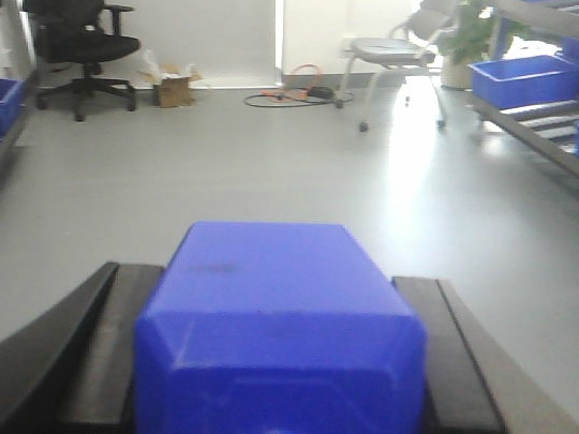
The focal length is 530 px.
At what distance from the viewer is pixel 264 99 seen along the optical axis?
3.555 m

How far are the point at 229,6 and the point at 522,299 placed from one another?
104.57 inches

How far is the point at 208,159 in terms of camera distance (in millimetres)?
2687

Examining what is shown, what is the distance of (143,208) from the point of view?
223.4 cm

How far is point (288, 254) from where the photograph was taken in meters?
0.101

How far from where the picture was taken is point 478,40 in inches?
134.67

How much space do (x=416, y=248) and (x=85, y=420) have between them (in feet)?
6.624

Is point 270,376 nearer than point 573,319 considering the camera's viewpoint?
Yes

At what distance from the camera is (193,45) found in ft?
11.676

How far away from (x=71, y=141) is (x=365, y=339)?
3.046 metres

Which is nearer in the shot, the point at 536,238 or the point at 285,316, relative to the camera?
the point at 285,316

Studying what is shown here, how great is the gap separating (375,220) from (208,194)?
0.745m

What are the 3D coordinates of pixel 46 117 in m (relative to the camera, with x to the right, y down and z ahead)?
(-1.481, -0.609, 3.158)

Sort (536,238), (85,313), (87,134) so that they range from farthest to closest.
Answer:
(87,134)
(536,238)
(85,313)

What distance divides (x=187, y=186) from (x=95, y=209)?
1.369 feet

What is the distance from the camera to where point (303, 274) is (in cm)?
9.3

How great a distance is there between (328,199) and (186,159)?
80.7 cm

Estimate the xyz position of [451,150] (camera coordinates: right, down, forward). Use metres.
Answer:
(0.860, -0.355, 2.851)

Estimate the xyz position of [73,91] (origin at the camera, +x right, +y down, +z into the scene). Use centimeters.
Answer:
(-137.5, -80.0, 329.4)

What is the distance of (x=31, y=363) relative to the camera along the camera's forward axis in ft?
0.252

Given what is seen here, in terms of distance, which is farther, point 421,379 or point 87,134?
point 87,134

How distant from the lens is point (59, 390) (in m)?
0.079

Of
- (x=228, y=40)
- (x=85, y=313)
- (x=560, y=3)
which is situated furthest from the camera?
(x=228, y=40)
